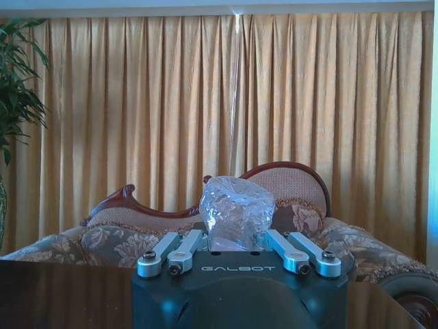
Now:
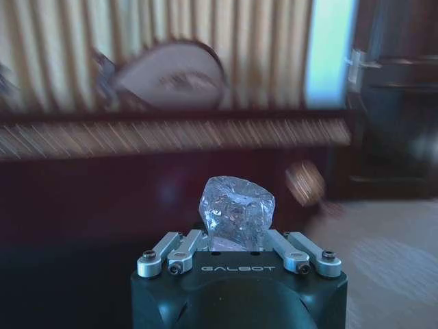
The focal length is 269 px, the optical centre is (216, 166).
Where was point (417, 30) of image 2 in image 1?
out of view
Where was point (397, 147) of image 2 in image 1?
out of view
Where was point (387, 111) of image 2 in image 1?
out of view
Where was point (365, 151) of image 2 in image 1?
out of view
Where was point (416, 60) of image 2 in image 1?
out of view
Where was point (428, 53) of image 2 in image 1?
out of view
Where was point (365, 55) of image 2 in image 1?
out of view
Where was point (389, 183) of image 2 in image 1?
out of view
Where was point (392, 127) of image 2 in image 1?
out of view
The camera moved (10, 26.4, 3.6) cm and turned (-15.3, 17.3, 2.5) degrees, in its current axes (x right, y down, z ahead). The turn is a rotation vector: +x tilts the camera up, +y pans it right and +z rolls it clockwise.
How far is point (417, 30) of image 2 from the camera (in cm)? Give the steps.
Same point in image 1: out of view, so can't triangulate
Estimated depth ≈ 144.2 cm
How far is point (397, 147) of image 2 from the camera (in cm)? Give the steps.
Same point in image 1: out of view, so can't triangulate
Estimated depth ≈ 176.5 cm
